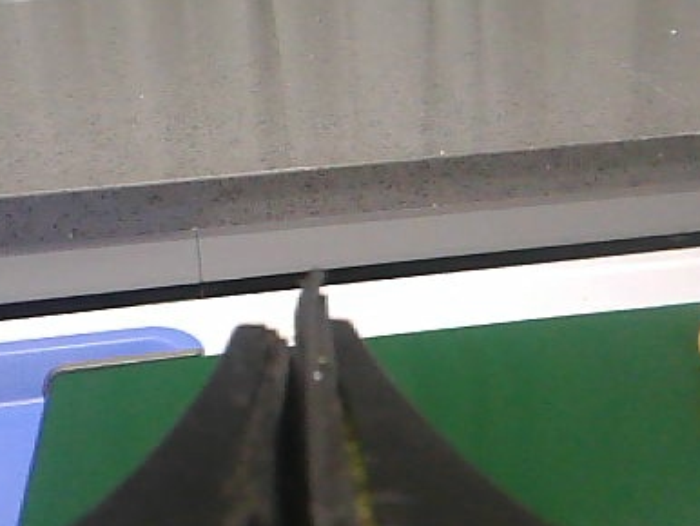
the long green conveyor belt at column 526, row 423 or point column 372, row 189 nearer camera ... long green conveyor belt at column 526, row 423
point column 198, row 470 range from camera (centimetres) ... 8
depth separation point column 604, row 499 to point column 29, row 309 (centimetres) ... 24
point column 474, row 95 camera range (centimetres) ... 70
